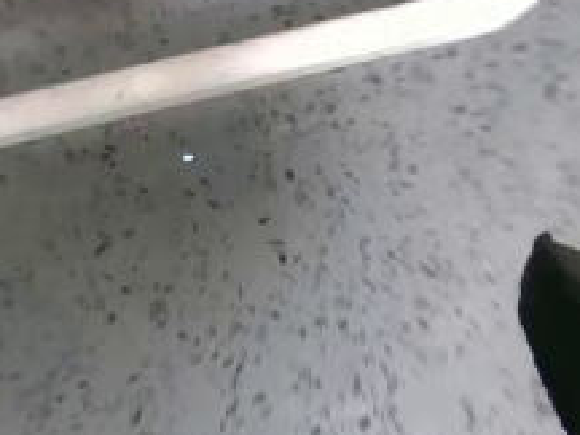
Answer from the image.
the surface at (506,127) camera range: 25.7 centimetres
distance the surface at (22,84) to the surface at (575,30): 15.3 centimetres
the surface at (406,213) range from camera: 25.1 centimetres
